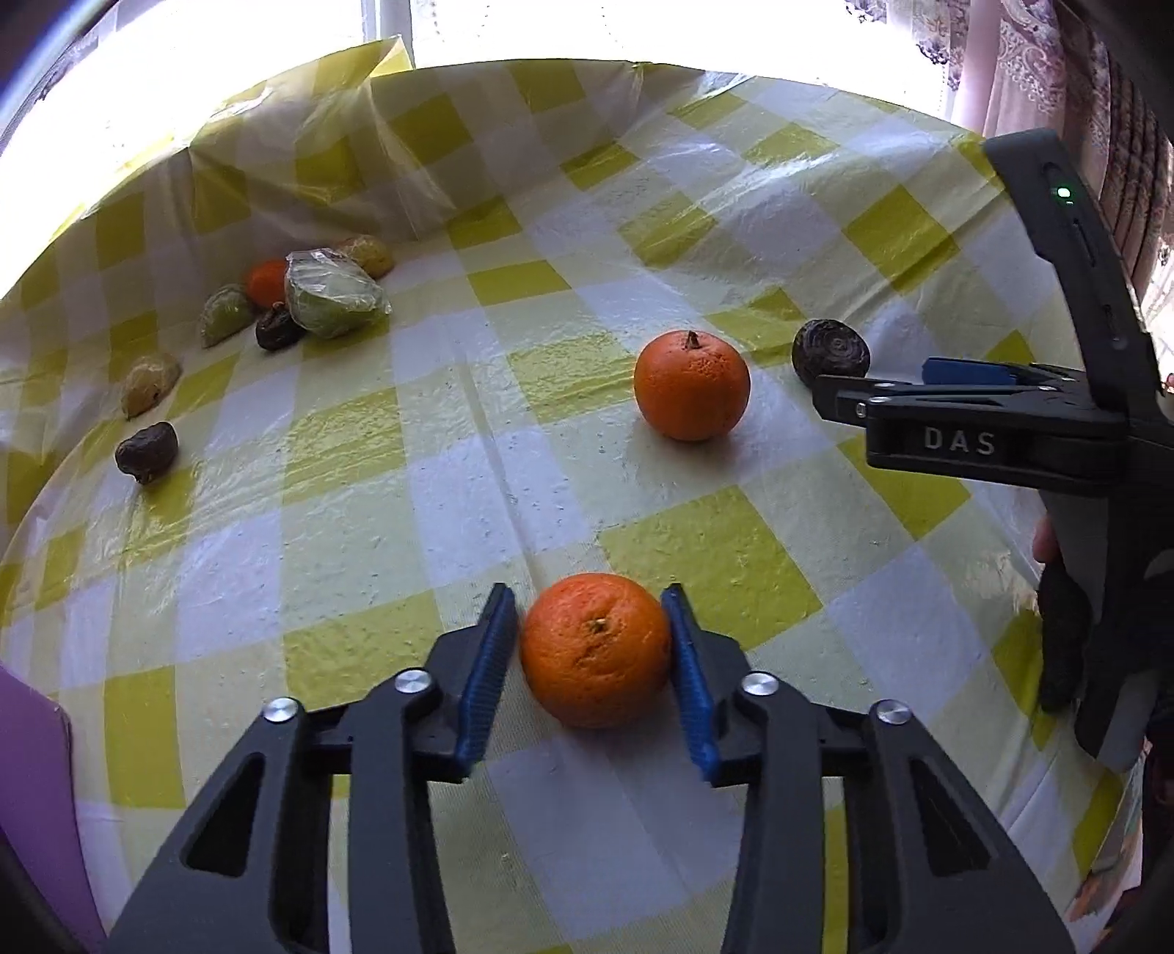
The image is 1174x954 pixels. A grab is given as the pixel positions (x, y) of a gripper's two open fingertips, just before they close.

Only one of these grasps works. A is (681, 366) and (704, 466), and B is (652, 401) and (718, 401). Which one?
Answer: A

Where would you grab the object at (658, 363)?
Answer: [[594, 370], [784, 464]]

